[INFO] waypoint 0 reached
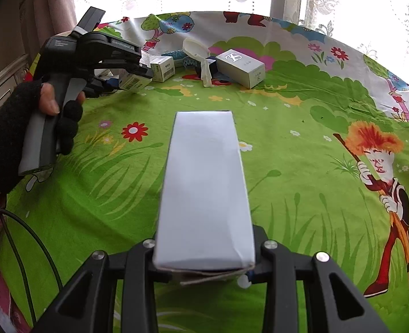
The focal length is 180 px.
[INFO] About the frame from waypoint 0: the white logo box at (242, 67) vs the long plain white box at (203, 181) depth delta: 7.0 inches
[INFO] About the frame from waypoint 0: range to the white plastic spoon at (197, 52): 11.6 inches
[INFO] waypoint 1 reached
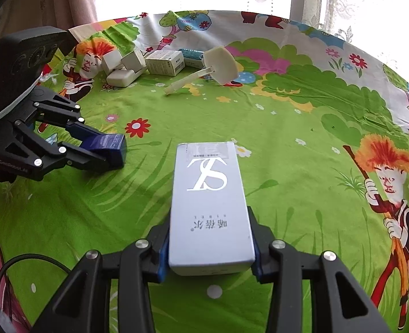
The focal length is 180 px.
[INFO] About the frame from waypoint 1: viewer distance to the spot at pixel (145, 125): 8.0 inches
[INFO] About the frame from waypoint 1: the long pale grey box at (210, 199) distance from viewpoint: 3.8 inches
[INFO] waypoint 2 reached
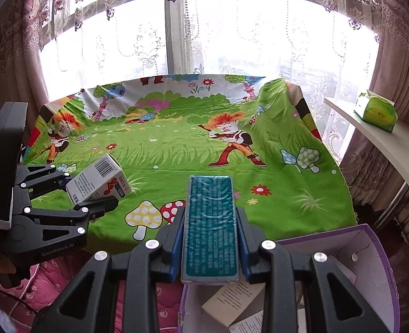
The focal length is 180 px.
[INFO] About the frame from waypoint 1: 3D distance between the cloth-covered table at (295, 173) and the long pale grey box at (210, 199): 3.9 inches
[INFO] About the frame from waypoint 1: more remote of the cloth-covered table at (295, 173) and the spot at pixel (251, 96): the spot at pixel (251, 96)
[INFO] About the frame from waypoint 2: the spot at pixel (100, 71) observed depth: 25.3 inches
